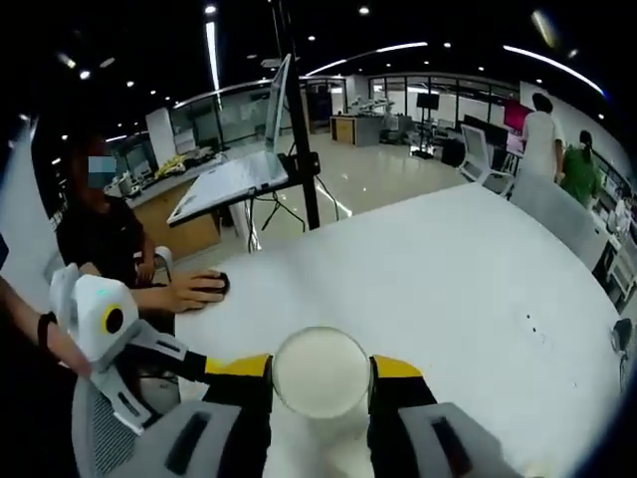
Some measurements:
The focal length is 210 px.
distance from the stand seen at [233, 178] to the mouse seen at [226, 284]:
25.3 cm.
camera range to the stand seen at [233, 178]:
45.0 cm.
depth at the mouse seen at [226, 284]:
38.3 cm.
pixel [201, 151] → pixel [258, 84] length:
230.6 cm.
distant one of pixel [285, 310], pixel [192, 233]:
Pixel [192, 233].
